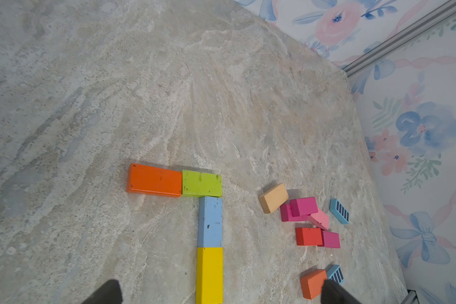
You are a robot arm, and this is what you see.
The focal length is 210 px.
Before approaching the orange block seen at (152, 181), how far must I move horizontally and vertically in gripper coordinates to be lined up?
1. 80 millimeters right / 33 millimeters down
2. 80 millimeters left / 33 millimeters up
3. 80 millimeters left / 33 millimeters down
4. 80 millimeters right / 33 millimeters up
3

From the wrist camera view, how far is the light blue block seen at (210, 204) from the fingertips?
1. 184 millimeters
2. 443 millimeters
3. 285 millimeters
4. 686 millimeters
1

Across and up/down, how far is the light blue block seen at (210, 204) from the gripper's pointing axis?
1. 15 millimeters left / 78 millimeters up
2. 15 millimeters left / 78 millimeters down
2

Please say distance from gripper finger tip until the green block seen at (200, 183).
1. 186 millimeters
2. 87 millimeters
1

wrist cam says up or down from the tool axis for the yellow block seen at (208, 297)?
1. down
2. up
1

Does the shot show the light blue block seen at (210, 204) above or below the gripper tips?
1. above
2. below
1

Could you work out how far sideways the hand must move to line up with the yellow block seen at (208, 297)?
15 millimeters left

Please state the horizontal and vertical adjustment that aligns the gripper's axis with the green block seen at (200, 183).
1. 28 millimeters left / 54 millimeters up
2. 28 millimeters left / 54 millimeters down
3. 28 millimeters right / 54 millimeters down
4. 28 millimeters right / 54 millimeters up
2

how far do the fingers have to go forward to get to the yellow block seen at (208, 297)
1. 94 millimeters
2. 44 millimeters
1

